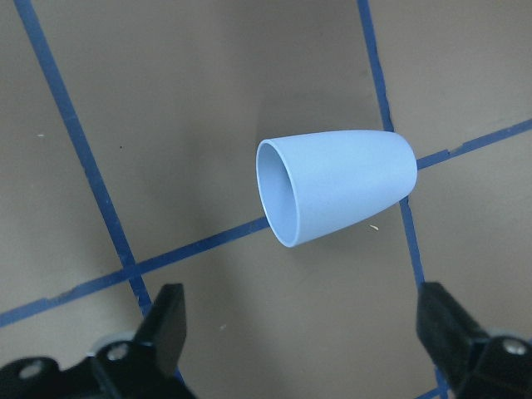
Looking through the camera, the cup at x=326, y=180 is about 25.0 cm away.
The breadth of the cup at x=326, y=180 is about 6.8 cm.
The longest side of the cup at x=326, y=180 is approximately 11.8 cm.
